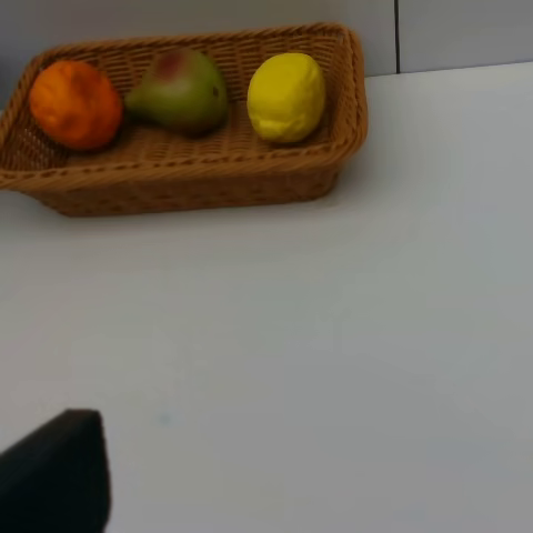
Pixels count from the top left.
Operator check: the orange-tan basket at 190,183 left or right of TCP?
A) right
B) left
B)
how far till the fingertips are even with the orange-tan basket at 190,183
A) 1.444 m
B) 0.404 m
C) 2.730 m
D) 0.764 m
B)
